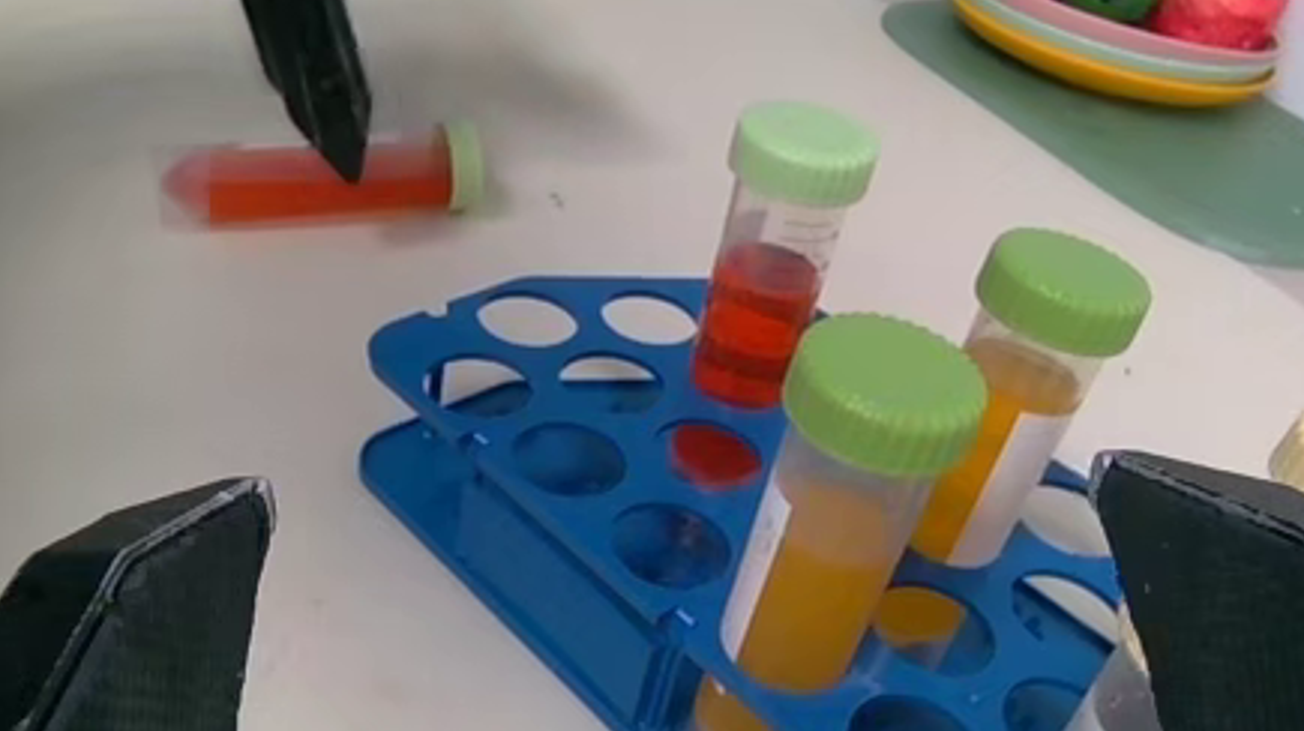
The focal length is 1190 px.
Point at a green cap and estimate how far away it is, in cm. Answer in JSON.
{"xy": [882, 393], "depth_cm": 19.3}
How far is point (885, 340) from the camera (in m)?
0.205
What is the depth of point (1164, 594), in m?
0.092
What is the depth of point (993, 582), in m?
0.270
